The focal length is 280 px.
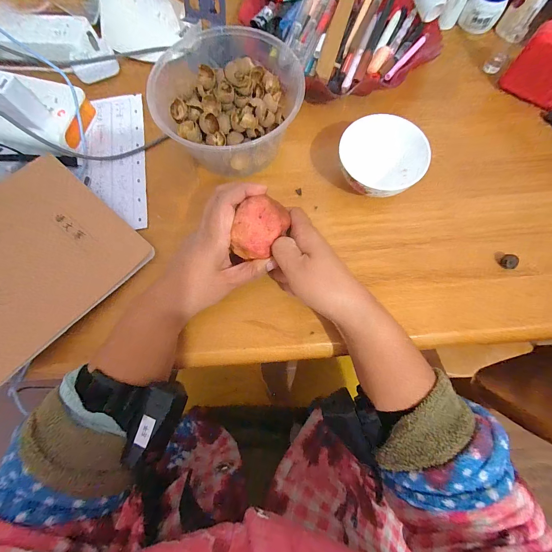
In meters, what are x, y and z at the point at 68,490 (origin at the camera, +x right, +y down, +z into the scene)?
(-0.162, 0.167, 0.218)

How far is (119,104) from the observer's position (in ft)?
1.308

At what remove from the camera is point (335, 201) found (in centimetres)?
35.2

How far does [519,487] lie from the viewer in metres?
0.224

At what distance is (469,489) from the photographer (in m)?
0.214

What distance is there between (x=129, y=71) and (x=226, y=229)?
0.354 metres

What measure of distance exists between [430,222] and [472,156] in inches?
4.69

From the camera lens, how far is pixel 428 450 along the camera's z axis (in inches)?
8.79

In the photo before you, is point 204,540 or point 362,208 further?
point 362,208

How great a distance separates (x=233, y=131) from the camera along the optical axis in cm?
33.9

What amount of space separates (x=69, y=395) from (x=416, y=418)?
11.53 inches

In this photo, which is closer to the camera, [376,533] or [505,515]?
[505,515]

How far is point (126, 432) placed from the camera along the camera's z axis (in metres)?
0.245

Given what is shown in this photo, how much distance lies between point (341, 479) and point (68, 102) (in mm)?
623

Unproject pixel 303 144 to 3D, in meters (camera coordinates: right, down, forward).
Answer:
(0.037, -0.176, 0.375)

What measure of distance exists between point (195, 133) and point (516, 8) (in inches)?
18.65

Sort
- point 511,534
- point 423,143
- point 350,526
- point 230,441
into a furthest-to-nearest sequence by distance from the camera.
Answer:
1. point 230,441
2. point 350,526
3. point 423,143
4. point 511,534

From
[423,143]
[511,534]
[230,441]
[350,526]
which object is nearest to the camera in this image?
[511,534]

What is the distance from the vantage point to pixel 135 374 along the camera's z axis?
0.261 meters

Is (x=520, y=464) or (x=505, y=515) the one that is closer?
(x=505, y=515)

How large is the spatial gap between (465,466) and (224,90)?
0.429 m

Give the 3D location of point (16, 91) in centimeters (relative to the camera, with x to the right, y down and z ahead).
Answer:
(-29.2, -20.7, 31.4)

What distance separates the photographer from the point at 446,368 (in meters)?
0.615
